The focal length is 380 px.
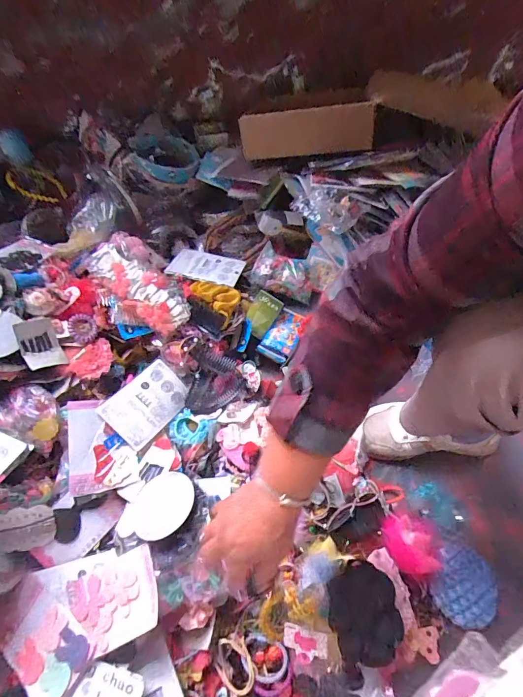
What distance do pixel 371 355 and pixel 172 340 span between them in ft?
1.514

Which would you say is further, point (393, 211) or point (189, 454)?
point (393, 211)

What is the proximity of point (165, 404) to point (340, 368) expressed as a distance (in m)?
0.409

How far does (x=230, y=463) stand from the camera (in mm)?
615

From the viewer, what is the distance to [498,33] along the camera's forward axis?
112.6cm

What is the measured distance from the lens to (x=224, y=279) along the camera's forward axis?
0.747 metres

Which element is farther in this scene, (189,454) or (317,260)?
(317,260)

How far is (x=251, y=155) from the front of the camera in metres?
0.814

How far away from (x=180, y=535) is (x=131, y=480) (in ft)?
0.437

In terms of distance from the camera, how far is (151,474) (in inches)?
22.93

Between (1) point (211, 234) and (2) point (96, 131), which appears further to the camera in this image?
(2) point (96, 131)

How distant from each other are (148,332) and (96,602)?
425 millimetres

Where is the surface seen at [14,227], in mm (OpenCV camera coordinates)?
(-553, -271, 855)

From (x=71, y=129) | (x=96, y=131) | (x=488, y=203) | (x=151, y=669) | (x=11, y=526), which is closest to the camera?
(x=488, y=203)

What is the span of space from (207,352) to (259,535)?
1.301 feet

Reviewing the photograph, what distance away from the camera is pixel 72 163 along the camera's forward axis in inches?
44.38

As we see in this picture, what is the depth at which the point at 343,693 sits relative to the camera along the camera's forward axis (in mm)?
482

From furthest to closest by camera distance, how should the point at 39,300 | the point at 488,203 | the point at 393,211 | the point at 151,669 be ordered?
1. the point at 393,211
2. the point at 39,300
3. the point at 151,669
4. the point at 488,203

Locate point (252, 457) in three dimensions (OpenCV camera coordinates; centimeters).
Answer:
(-1.4, 16.9, 59.4)

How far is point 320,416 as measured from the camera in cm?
35.4

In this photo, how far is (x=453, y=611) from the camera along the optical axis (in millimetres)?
506

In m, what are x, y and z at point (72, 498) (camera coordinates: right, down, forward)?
(-0.278, 0.221, 0.563)

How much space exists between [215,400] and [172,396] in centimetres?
7.9
